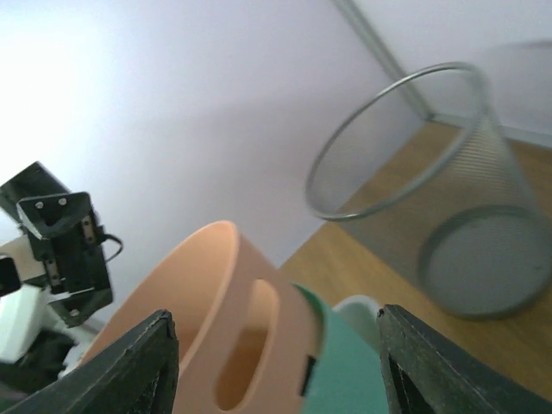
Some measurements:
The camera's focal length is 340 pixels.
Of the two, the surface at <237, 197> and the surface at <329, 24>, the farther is the surface at <237, 197>.
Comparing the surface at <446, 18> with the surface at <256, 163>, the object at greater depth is the surface at <256, 163>.
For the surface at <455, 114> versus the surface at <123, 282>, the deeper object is the surface at <123, 282>.
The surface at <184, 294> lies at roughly 36 cm from the camera.
